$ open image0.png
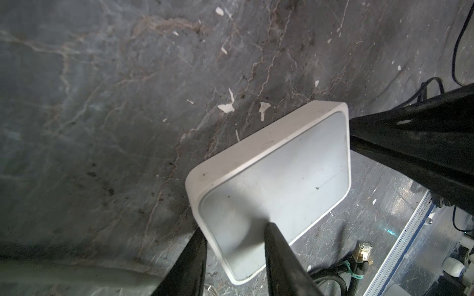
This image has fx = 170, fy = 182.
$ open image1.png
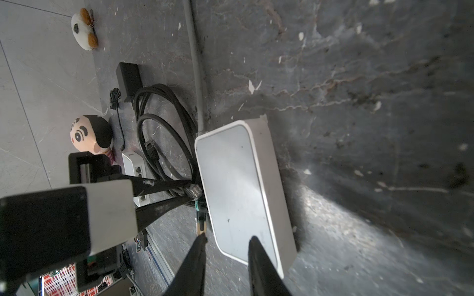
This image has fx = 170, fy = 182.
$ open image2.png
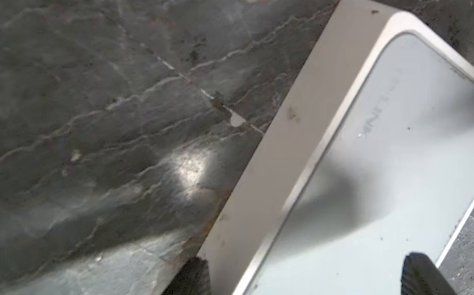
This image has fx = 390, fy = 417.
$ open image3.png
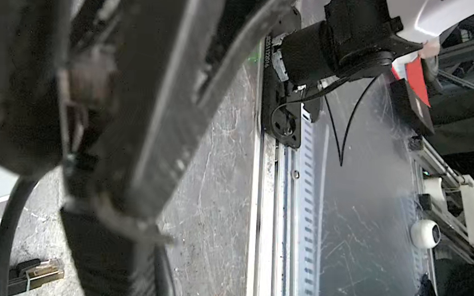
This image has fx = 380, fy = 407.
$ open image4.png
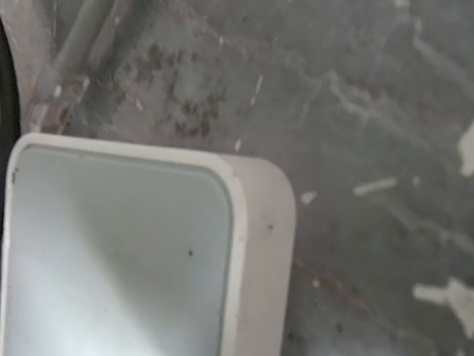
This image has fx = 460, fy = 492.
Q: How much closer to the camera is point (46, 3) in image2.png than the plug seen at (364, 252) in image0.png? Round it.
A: 9 cm
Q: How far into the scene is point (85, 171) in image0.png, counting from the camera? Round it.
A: 7 cm
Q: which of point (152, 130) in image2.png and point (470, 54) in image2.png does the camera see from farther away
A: point (470, 54) in image2.png
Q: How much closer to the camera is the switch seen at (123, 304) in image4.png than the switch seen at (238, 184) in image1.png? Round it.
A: 3 cm
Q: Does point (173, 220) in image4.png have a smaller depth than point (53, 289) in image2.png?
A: yes
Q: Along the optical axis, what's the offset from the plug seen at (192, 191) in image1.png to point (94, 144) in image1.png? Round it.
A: 27 cm
